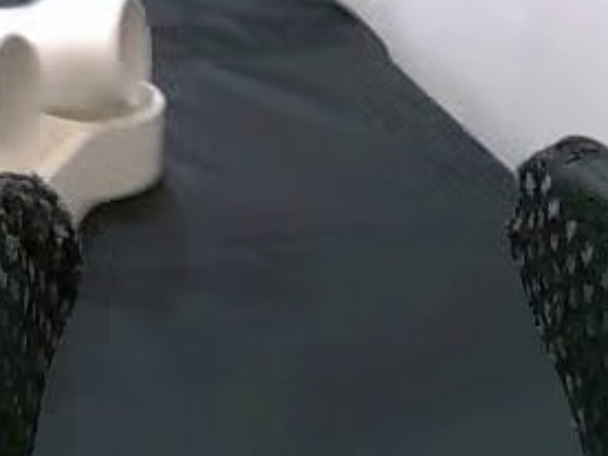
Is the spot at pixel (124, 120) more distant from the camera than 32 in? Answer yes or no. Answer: No.
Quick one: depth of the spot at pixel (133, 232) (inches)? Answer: 14.3 in.
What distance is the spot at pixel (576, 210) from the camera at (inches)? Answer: 3.5 in.
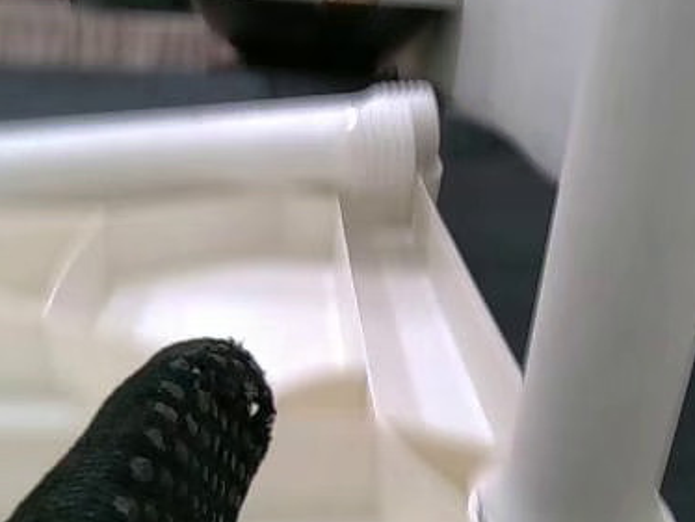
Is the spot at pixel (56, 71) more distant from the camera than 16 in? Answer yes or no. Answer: Yes.
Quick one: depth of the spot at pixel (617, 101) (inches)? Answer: 6.6 in.
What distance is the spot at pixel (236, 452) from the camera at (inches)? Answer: 3.5 in.
